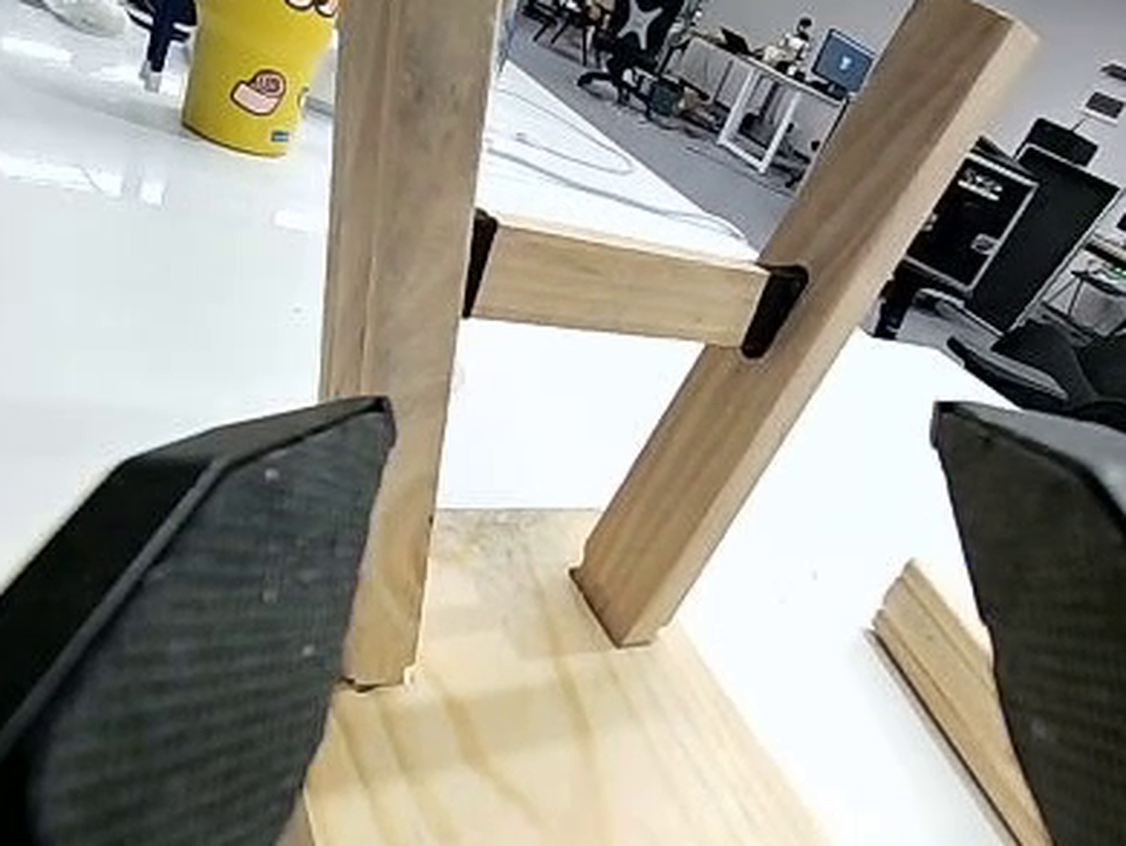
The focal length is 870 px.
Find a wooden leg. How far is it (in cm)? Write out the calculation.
Position in the image: (957, 56)
Edges: (601, 621), (984, 9)
Size in the image = √((984 − 601)² + (621 − 9)²) = 722 px
Real size ≈ 21.4 cm
Depth = focal length × real size / size in the image = 870 × 21.4 / 722 = 25.8 cm
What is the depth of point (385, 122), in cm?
16.1
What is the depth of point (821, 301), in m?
0.26
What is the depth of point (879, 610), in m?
0.38
